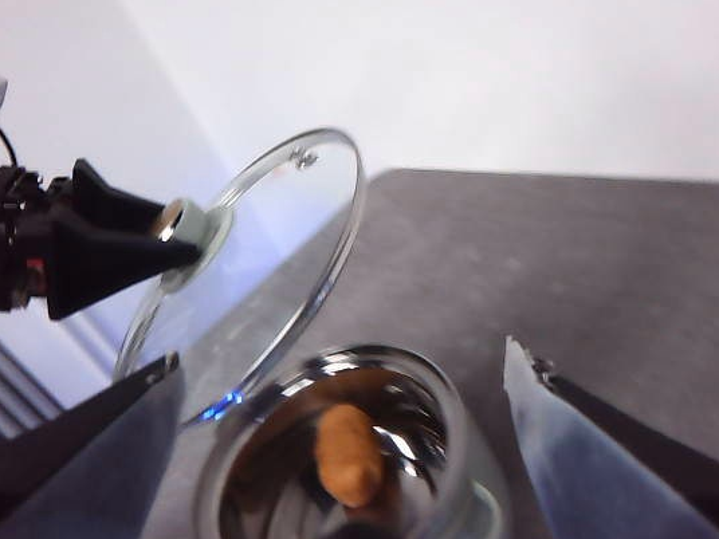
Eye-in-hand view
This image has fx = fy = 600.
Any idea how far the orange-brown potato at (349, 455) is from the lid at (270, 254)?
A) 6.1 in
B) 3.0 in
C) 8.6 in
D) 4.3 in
C)
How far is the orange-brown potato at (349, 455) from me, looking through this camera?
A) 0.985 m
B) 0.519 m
B)
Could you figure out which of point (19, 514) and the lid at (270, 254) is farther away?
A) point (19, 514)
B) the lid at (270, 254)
B)
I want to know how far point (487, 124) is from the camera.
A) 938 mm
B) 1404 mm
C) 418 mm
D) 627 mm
A)
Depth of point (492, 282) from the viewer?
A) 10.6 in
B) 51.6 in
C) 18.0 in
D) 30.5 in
D)
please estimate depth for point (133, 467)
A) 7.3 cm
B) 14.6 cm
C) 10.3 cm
C)
